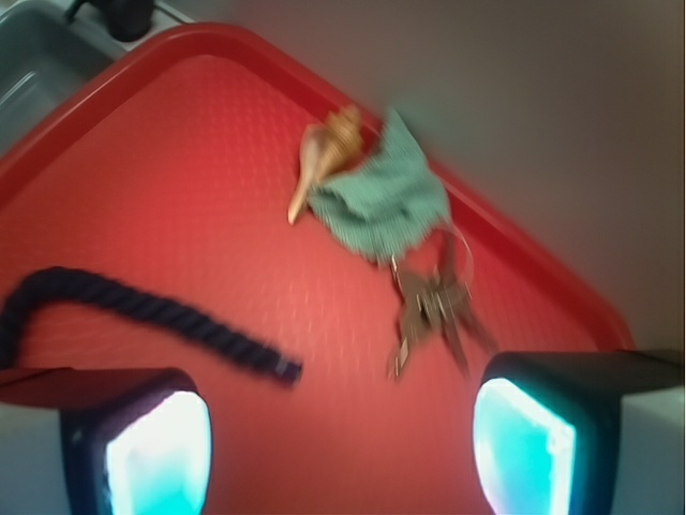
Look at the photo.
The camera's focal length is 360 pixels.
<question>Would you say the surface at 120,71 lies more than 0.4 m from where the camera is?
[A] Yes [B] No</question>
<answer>B</answer>
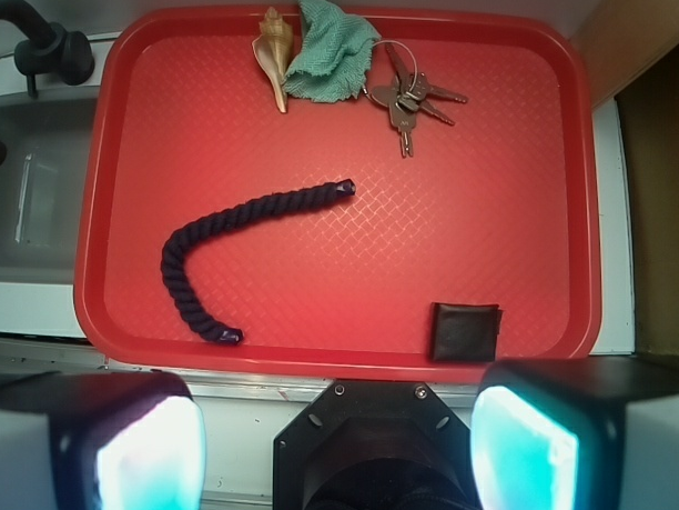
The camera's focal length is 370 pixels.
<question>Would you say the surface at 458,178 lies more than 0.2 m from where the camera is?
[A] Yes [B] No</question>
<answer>A</answer>
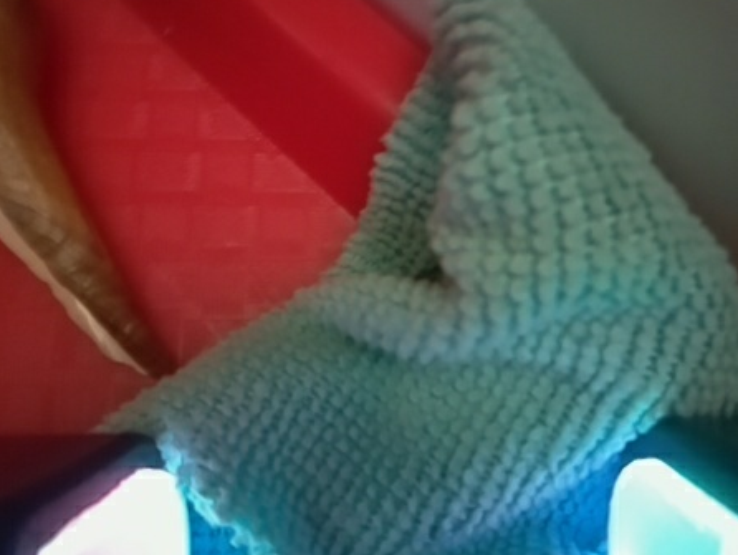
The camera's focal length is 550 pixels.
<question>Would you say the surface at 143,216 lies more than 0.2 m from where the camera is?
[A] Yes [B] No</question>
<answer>B</answer>
